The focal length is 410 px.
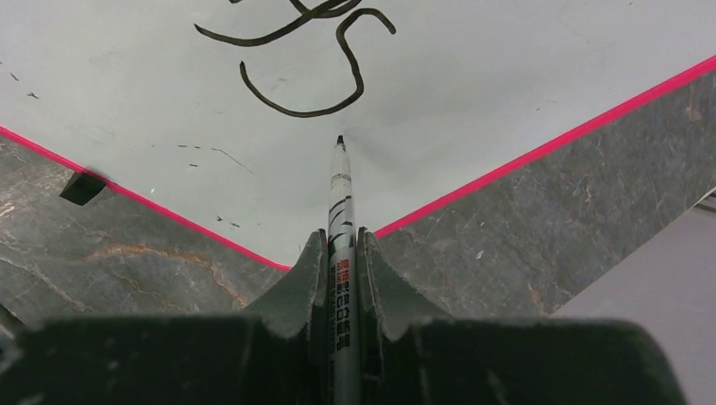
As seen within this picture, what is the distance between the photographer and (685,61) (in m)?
0.153

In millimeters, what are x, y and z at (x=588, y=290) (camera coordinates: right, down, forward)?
(295, 112, 528)

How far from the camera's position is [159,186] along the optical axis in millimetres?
225

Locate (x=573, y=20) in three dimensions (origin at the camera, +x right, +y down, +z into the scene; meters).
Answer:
(0.075, -0.064, 0.142)

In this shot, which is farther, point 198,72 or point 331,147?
point 331,147

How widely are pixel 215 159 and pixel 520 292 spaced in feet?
1.235

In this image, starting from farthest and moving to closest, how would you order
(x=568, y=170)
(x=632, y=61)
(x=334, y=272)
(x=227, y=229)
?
(x=568, y=170) → (x=227, y=229) → (x=632, y=61) → (x=334, y=272)

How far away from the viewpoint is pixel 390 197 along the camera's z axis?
0.732 feet

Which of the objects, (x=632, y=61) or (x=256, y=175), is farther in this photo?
(x=256, y=175)

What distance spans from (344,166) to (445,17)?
0.068 meters

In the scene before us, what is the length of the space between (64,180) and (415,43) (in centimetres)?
22.1

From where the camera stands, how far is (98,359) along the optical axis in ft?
0.102

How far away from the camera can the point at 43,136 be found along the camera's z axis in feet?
0.654

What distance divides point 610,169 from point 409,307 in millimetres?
458

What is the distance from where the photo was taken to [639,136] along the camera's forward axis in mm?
449

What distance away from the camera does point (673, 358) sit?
0.437 meters

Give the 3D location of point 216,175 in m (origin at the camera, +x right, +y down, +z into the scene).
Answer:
(-0.075, -0.015, 0.215)

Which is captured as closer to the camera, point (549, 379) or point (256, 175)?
point (549, 379)

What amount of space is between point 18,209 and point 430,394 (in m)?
0.290

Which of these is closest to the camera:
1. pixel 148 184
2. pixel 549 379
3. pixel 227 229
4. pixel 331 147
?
pixel 549 379

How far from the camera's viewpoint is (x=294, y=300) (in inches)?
3.29

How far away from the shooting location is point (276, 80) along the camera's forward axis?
16.8 centimetres

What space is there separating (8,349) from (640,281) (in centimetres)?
63.7
